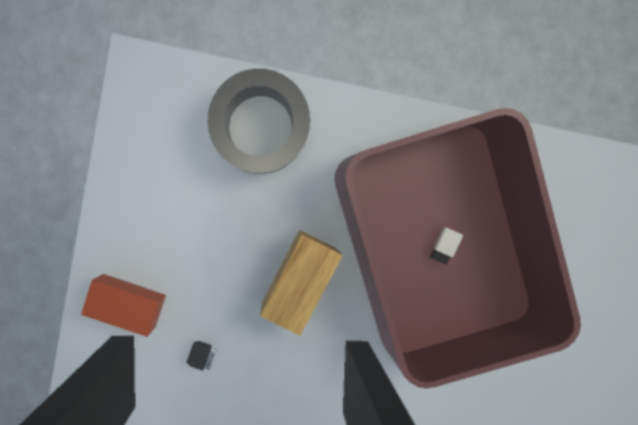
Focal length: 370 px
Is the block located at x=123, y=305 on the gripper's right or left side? left
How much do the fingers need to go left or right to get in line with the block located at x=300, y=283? 1.5 in to the right
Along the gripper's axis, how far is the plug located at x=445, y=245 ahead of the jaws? around 13.0 in
